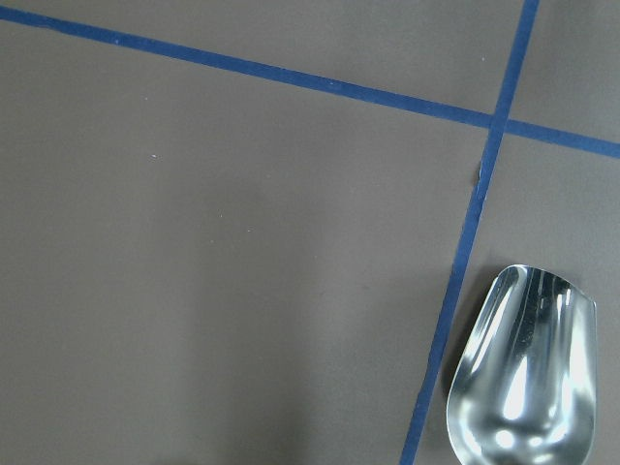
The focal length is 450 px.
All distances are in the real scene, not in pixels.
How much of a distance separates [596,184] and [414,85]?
14.6 cm

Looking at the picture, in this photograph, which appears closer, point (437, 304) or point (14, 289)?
point (437, 304)

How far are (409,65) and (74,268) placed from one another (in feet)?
0.964

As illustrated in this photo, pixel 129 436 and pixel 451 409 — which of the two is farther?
pixel 129 436

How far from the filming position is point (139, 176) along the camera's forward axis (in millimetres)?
338

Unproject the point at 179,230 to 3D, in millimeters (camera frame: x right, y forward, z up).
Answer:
(-99, 338, 1)

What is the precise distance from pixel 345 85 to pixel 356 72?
0.013 m

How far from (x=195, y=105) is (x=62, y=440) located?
0.931 ft

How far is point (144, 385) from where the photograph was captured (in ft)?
1.139

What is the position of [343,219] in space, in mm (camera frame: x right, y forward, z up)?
(24, 329, 9)

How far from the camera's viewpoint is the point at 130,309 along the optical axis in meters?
0.344

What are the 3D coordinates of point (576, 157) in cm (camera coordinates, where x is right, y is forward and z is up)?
(18.7, 31.5, 5.2)

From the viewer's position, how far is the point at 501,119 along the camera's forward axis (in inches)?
12.48

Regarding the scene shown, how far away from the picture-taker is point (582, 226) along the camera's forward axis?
317 millimetres

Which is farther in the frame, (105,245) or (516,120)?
(105,245)

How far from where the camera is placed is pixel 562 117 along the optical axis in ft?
1.031

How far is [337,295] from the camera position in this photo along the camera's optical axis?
1.092ft

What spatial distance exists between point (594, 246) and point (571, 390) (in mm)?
102

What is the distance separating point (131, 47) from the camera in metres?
0.333

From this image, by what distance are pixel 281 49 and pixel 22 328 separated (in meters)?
0.294

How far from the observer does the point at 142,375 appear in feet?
1.138
